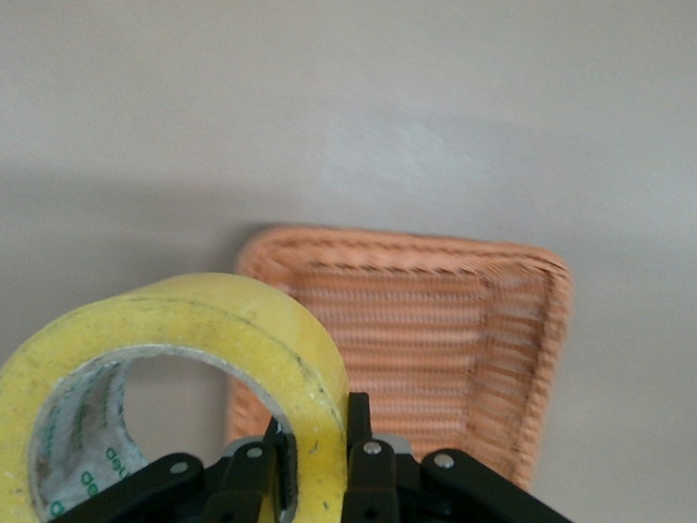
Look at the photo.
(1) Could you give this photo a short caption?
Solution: A robot gripper holds a roll of tape near a woven basket on a plain pale surface.
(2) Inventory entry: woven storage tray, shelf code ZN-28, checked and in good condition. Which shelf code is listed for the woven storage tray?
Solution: ZN-28
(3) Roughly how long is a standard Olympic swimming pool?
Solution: A standard Olympic swimming pool is 50 metres long.
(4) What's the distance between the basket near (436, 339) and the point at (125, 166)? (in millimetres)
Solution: 282 mm
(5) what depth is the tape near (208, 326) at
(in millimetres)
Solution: 115 mm
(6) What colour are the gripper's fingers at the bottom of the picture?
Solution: Black
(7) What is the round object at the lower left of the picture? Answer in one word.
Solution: Tape
